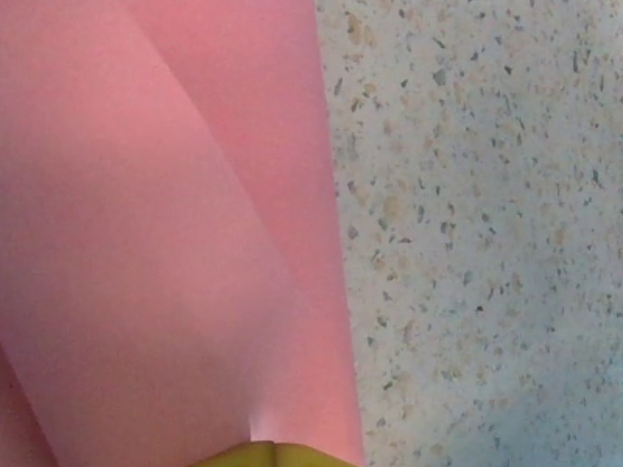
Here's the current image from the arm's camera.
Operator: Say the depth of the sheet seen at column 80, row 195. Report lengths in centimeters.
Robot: 6.9 cm
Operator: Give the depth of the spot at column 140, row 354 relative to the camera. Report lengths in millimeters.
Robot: 74 mm
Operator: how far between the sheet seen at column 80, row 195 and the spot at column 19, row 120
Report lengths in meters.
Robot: 0.010 m
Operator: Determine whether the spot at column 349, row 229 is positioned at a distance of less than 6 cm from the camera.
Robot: no
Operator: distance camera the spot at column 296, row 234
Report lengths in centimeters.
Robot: 9.6 cm
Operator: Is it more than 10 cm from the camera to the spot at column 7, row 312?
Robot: no
